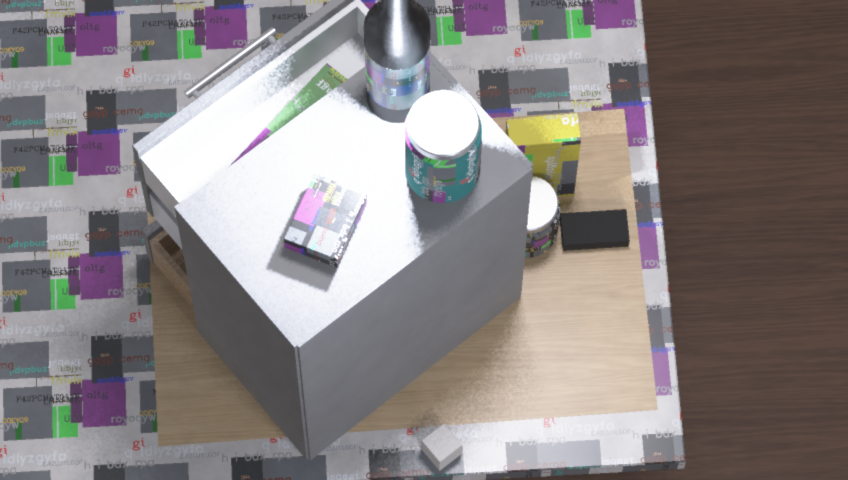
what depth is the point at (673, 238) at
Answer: It's about 4.87 m away.
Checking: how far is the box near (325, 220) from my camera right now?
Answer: Somewhere near 3.53 m.
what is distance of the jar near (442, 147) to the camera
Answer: I'd say 3.44 m.
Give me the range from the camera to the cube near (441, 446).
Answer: 3.86 m, roughly.
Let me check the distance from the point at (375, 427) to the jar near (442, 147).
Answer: Estimated: 0.59 m.
